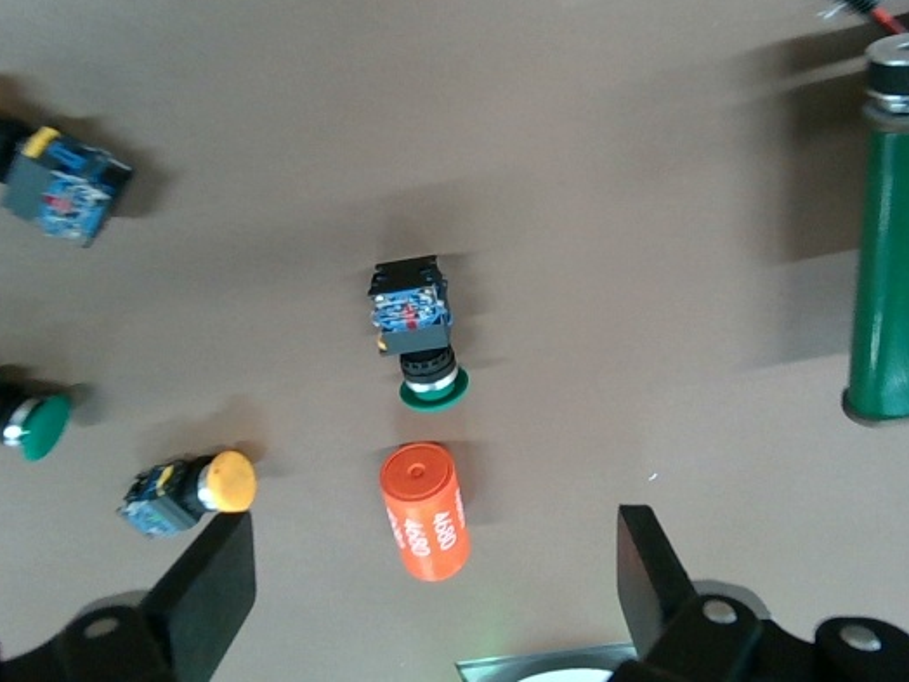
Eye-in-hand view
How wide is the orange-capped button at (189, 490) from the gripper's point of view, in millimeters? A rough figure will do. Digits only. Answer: 40
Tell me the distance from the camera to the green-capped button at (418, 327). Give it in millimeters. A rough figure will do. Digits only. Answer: 335
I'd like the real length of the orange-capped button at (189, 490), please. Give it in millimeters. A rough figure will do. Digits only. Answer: 85
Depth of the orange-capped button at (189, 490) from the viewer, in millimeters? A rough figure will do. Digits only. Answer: 410
